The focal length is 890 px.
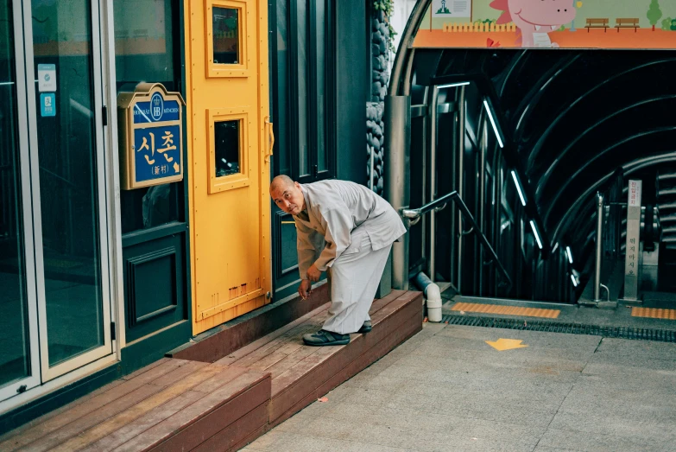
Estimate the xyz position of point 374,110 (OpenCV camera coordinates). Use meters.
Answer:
(0.35, -1.11, 8.59)

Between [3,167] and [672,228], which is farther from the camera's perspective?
[672,228]

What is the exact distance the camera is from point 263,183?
5906mm

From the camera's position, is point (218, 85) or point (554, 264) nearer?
point (218, 85)

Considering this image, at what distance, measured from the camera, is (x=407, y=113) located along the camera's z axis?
23.9 feet

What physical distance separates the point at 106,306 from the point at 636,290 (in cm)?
545

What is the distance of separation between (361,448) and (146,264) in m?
1.51

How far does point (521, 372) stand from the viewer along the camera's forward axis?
6.07 metres

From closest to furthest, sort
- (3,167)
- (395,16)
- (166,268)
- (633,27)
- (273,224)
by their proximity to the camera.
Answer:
(3,167)
(166,268)
(273,224)
(633,27)
(395,16)

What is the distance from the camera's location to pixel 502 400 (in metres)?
5.46

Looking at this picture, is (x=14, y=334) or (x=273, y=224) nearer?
(x=14, y=334)

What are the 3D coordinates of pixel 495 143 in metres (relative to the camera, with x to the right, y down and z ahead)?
(1.61, -0.84, 9.12)

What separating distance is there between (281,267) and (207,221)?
1.03 metres

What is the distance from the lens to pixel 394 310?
6668 millimetres

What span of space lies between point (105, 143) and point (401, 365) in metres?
2.76

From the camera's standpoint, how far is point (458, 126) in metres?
9.02

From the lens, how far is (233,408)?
4457 mm

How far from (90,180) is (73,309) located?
0.64 metres

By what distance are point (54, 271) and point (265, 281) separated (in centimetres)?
200

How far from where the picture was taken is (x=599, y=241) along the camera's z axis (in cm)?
808

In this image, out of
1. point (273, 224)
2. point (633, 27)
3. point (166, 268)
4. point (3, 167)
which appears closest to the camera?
point (3, 167)

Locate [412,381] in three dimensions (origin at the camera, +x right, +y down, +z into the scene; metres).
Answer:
(0.49, 1.02, 5.85)

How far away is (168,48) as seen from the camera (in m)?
4.91
